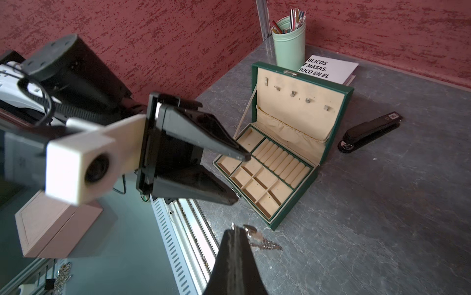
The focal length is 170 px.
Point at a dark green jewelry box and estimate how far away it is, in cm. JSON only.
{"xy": [298, 102], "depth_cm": 37.9}
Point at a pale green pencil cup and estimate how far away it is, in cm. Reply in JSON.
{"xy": [290, 42], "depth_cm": 54.1}
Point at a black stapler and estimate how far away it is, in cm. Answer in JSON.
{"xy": [365, 132], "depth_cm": 39.3}
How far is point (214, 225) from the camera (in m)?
0.455
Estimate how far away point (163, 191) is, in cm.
15.8
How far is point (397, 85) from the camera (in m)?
0.476
